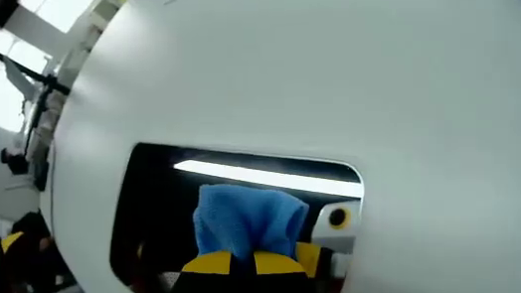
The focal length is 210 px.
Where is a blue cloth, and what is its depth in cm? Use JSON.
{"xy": [240, 220], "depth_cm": 10.7}
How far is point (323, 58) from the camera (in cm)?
14.9
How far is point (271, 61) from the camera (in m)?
0.17
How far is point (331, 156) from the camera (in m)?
0.13
